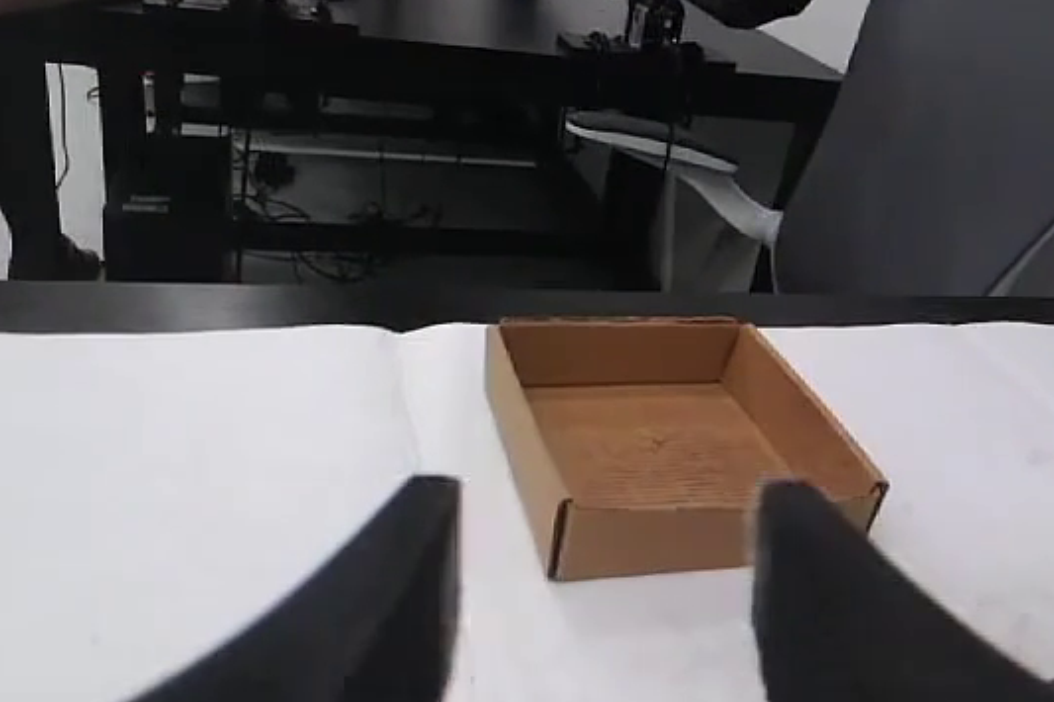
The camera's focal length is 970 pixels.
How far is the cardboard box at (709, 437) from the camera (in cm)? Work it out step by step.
True size ≈ 16.2 cm
Edge pixels: (507, 453), (841, 427)
Apparent size = √((841 - 507)² + (453 - 427)²) = 335 px
Distance = focal length · true size / apparent size = 970 · 16.2 / 335 = 46.9 cm
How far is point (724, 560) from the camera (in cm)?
42.2
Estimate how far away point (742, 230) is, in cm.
145.1
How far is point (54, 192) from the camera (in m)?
1.30
